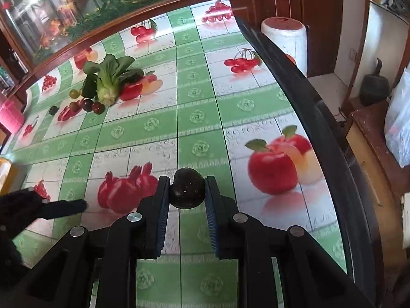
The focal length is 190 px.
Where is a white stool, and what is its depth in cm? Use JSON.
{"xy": [284, 43], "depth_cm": 83.0}
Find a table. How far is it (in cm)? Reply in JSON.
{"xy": [195, 118], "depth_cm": 25.3}
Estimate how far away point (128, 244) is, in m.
0.061
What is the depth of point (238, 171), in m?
0.188
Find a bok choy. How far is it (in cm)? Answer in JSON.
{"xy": [107, 79], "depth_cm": 32.6}
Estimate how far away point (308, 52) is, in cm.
101.2
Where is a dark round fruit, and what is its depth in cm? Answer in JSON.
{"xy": [187, 188], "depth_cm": 11.1}
